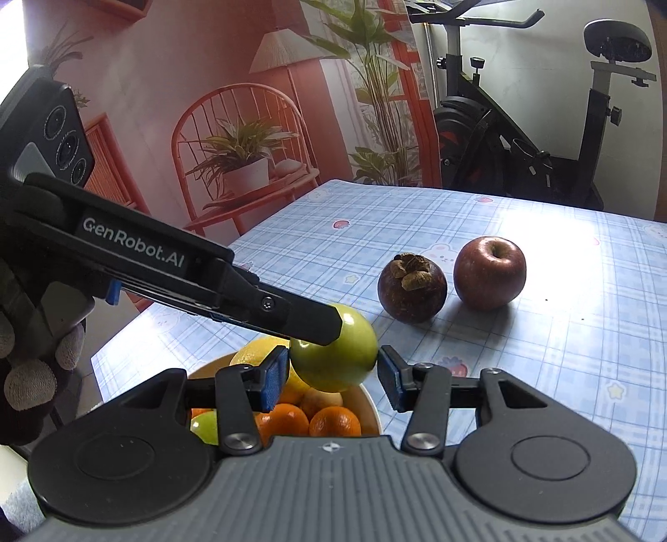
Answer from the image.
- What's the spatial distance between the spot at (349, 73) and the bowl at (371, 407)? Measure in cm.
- 98.8 centimeters
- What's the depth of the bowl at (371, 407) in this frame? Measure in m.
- 0.178 meters
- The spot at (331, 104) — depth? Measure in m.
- 0.877 meters
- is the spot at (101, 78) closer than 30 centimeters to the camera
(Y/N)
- N
